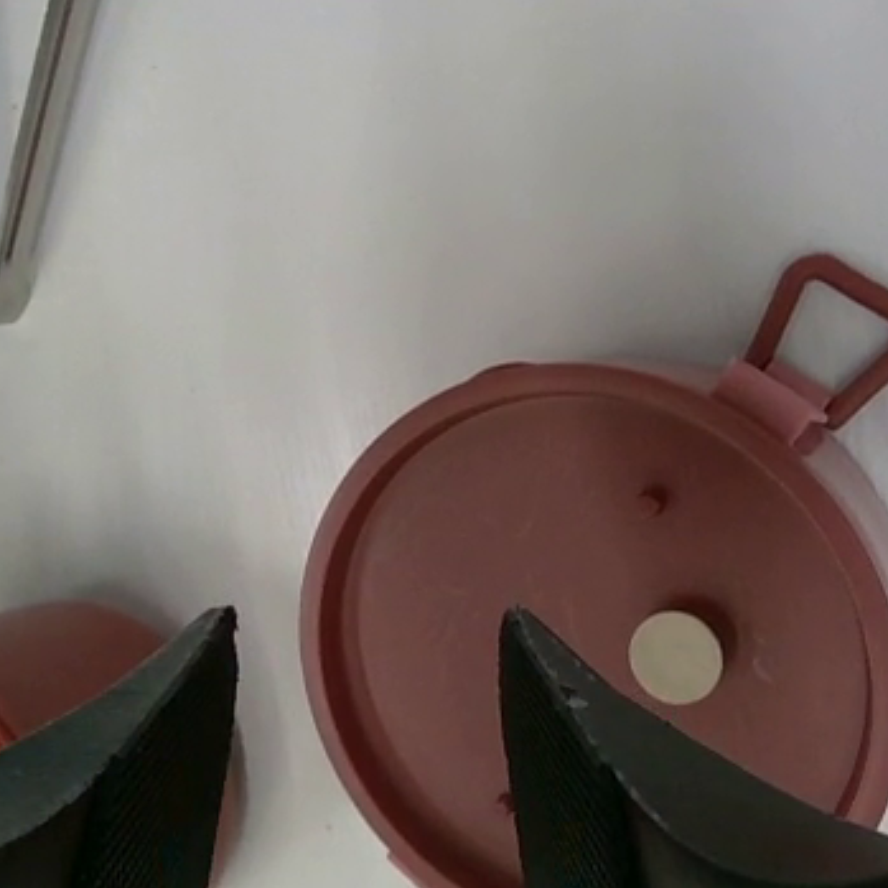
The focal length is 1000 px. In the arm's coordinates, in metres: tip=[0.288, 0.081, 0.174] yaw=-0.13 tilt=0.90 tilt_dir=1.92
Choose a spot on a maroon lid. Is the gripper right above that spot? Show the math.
Maroon lid: pixel (627, 502)
Where the gripper would land: (579, 533)
Error right in the image: about 0.011 m
Error up in the image: about 0.008 m
Image right, in the arm's axes = (cos(yaw), sin(yaw)) = (cos(-0.13), sin(-0.13)) = (0.992, -0.130)
Image up, in the arm's axes = (-sin(yaw), cos(yaw)) = (0.130, 0.992)
Move = error right * image right + error up * image up = 0.011 * (0.992, -0.130) + 0.008 * (0.130, 0.992) = (0.012, 0.007) m
Goal = tip + move = (0.288, 0.081) + (0.012, 0.007) = (0.300, 0.088) m
Length of the move = sqrt(0.012^2 + 0.007^2) = 0.014 m
Lined up (within 0.02 m)? 0.014 < 0.02, so yes
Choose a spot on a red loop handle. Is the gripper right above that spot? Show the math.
Red loop handle: pixel (830, 270)
Where the gripper would land: (579, 533)
Error right in the image: about 0.047 m
Error up in the image: about 0.066 m
Image right, in the arm's axes = (cos(yaw), sin(yaw)) = (cos(-0.13), sin(-0.13)) = (0.992, -0.130)
Image up, in the arm's axes = (-sin(yaw), cos(yaw)) = (0.130, 0.992)
Move = error right * image right + error up * image up = 0.047 * (0.992, -0.130) + 0.066 * (0.130, 0.992) = (0.055, 0.059) m
Goal = tip + move = (0.288, 0.081) + (0.055, 0.059) = (0.343, 0.140) m
Length of the move = sqrt(0.055^2 + 0.059^2) = 0.081 m
Lined up (within 0.02 m)? 0.081 >= 0.02, so no
